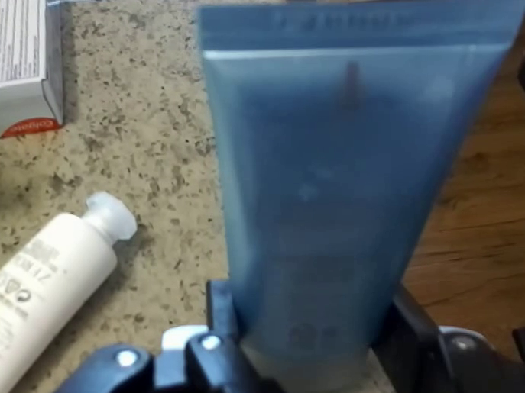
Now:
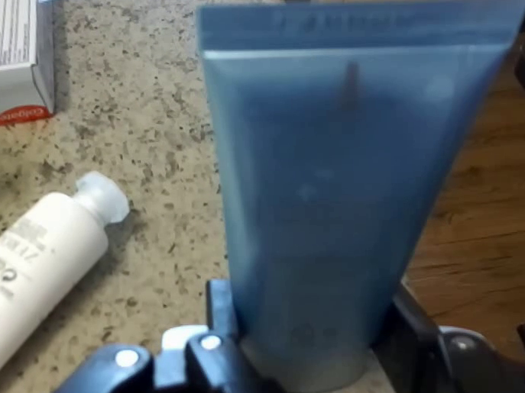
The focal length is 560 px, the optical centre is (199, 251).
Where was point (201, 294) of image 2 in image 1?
[203, 303]
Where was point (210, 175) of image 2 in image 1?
[215, 190]
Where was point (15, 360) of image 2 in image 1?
[30, 375]
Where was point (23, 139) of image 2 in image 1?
[33, 150]
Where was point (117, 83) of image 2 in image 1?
[124, 93]
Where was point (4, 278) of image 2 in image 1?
[18, 298]
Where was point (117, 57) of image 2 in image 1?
[124, 66]
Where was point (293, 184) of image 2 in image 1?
moved
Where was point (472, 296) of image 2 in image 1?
[474, 283]
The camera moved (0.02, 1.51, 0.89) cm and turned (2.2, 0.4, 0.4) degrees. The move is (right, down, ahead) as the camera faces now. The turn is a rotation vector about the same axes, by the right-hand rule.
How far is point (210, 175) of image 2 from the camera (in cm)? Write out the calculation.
Match in image 1: (215, 190)
Lens distortion: small
Without the rotation = (215, 190) rotated by (-2.2, -0.4, -0.4) degrees = (211, 212)
Disparity in y = 212 - 175 = 37 px
Pixels from centre = 212 - 251 = -39 px
Depth = (focal length * move down - pixels from centre * move ahead) / disparity = (560 * 1.51 - (-39) * 0.89) / 37 = (845.6 - (-34.71)) / 37 = 880.31 / 37 = 23.8 cm
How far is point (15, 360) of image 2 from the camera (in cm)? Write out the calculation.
Match in image 1: (30, 375)
Lens distortion: small
Without the rotation = (30, 375) rotated by (-2.2, -0.4, -0.4) degrees = (25, 399)
Disparity in y = 399 - 360 = 39 px
Pixels from centre = 399 - 251 = 148 px
Depth = (focal length * move down - pixels from centre * move ahead) / disparity = (560 * 1.51 - 148 * 0.89) / 39 = (845.6 - 131.72) / 39 = 713.88 / 39 = 18.3 cm
